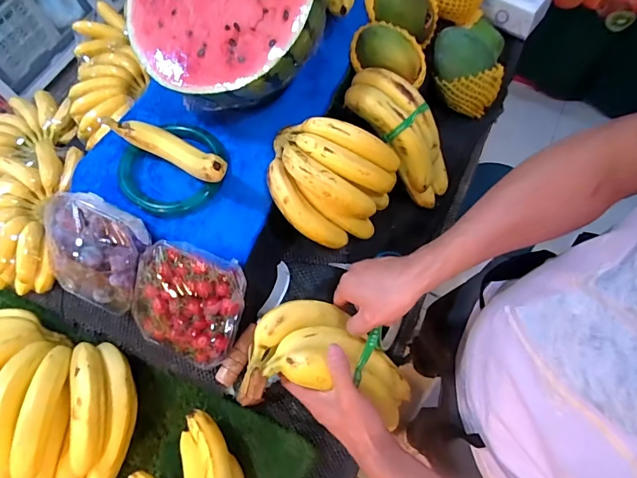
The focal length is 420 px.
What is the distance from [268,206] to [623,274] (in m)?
0.404

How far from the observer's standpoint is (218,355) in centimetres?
52.6

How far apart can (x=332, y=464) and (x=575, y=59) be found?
5.736 feet

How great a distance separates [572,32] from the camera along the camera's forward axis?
1.511 m

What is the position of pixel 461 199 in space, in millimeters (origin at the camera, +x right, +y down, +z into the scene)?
(254, -70, 736)

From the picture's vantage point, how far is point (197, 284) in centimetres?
49.3

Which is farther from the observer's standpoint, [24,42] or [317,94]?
[24,42]

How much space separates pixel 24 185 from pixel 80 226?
179 mm

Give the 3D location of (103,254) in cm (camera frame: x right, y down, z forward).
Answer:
(-27.1, 1.9, 52.7)

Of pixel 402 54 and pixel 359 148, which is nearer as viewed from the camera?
pixel 359 148

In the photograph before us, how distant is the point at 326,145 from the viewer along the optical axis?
53.6 centimetres

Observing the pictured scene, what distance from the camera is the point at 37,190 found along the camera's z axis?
0.618 meters

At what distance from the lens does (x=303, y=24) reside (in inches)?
19.84

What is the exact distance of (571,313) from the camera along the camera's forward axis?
351 millimetres

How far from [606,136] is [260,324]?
0.401 metres

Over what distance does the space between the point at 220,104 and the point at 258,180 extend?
4.49 inches

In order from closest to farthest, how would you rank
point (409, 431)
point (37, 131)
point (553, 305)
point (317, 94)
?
1. point (553, 305)
2. point (317, 94)
3. point (37, 131)
4. point (409, 431)

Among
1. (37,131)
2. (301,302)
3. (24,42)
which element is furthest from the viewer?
(24,42)

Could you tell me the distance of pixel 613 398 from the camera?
279 millimetres

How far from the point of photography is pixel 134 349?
57.6cm

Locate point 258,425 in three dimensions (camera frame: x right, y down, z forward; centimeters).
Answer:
(-8.5, 26.6, 59.6)

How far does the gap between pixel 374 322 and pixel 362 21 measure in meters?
0.541

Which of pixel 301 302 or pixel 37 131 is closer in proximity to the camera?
pixel 301 302
